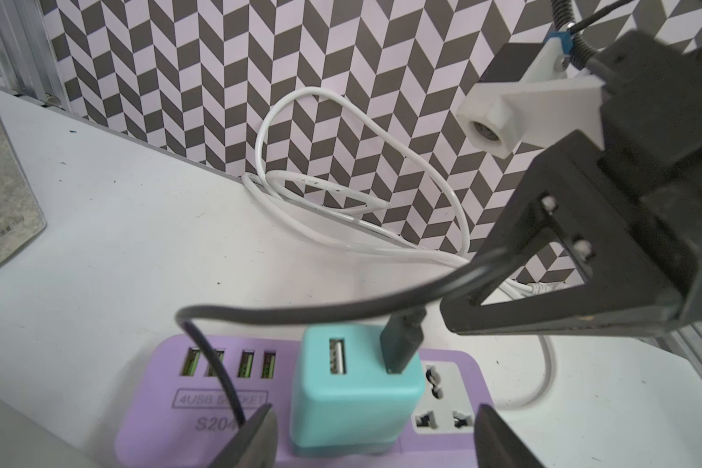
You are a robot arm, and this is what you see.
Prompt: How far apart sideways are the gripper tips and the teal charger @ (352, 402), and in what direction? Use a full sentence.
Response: The lateral offset of the teal charger @ (352, 402) from the gripper fingertips is 0.1 centimeters left.

